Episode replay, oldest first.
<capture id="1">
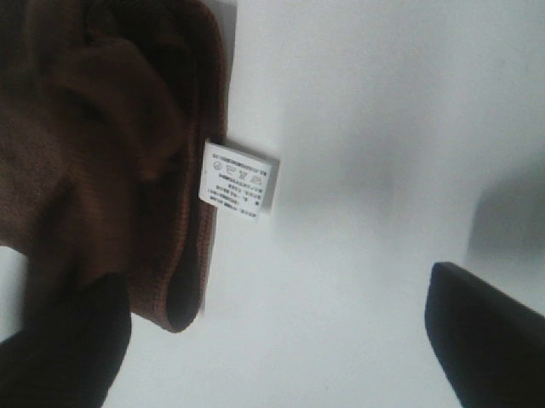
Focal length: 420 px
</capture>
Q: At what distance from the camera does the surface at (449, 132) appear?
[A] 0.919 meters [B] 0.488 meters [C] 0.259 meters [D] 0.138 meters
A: [D] 0.138 meters
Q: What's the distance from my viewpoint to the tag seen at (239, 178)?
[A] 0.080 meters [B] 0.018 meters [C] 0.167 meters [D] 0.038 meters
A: [C] 0.167 meters
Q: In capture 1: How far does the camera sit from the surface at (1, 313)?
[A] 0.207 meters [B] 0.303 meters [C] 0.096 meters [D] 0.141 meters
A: [B] 0.303 meters
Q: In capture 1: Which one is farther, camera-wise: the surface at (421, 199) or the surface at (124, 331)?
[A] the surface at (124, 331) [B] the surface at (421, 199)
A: [B] the surface at (421, 199)
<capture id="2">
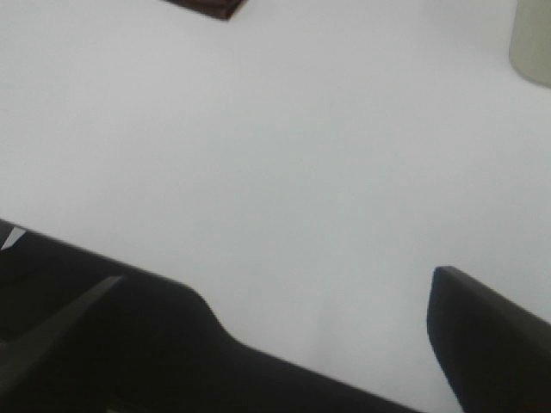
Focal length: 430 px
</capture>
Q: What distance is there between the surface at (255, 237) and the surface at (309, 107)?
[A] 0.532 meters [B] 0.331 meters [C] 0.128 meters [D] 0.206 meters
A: [C] 0.128 meters
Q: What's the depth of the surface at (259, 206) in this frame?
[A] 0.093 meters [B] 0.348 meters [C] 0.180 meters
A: [B] 0.348 meters
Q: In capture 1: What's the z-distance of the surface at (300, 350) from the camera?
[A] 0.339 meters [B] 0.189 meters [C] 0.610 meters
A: [B] 0.189 meters
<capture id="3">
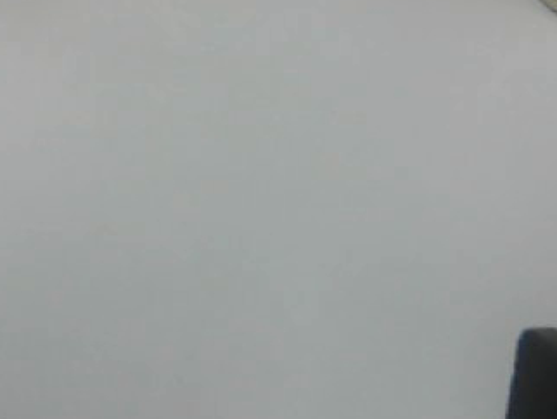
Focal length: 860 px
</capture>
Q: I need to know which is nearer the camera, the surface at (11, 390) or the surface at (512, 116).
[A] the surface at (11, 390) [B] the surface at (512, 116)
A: [A] the surface at (11, 390)
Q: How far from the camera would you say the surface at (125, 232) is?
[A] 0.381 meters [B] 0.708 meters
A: [A] 0.381 meters
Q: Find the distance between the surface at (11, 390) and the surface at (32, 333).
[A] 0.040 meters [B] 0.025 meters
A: [B] 0.025 meters
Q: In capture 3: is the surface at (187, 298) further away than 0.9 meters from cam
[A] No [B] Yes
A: [A] No
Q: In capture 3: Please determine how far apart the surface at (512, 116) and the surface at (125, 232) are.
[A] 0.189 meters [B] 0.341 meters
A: [A] 0.189 meters
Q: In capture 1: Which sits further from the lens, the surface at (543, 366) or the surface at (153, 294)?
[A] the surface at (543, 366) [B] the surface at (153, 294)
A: [B] the surface at (153, 294)
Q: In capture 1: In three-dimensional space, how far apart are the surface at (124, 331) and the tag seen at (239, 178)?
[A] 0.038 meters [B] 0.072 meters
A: [B] 0.072 meters
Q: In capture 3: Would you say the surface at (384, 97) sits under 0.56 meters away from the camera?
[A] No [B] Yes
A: [B] Yes
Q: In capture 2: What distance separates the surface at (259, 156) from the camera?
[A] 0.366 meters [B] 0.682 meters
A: [A] 0.366 meters
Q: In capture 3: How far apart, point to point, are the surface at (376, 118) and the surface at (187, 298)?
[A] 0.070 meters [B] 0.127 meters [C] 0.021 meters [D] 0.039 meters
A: [B] 0.127 meters
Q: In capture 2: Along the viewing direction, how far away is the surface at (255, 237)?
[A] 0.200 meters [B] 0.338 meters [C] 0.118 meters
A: [B] 0.338 meters
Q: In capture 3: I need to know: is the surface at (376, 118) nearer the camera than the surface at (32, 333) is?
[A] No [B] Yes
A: [A] No
